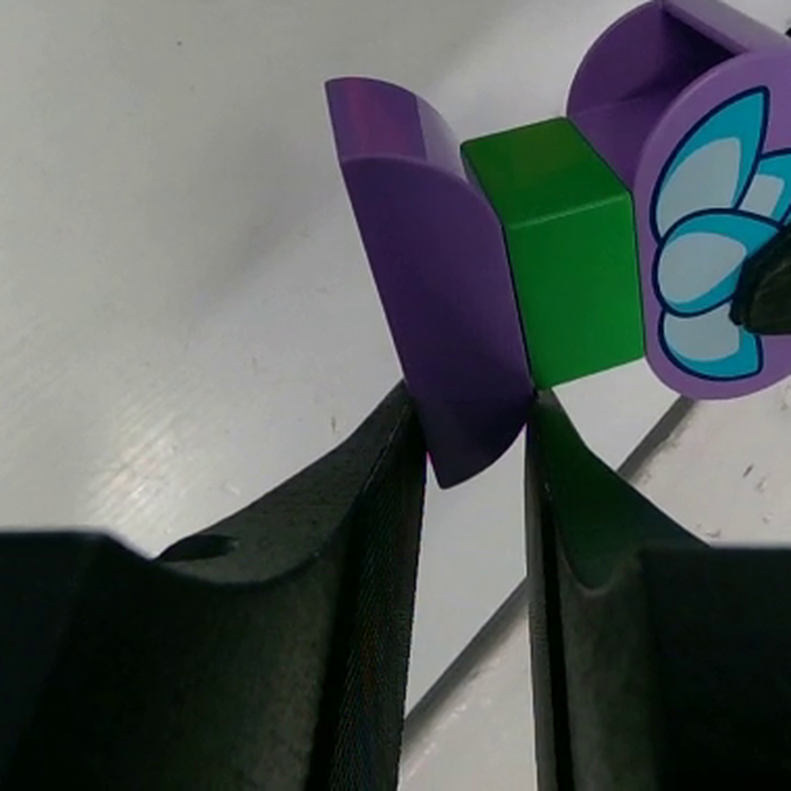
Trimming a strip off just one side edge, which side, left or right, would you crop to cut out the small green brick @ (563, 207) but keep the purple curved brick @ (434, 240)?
right
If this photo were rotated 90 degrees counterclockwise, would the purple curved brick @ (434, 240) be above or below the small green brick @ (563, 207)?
below
